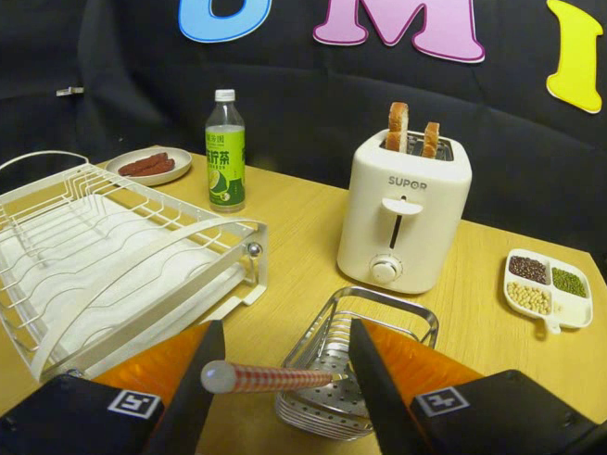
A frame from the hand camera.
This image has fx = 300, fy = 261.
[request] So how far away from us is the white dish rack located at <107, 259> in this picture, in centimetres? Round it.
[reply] ~32 centimetres
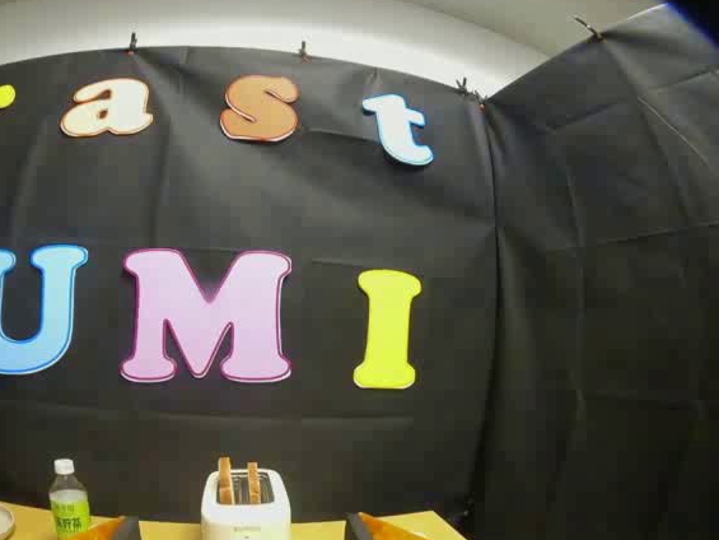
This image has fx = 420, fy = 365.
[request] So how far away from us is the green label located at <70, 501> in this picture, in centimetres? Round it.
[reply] ~37 centimetres
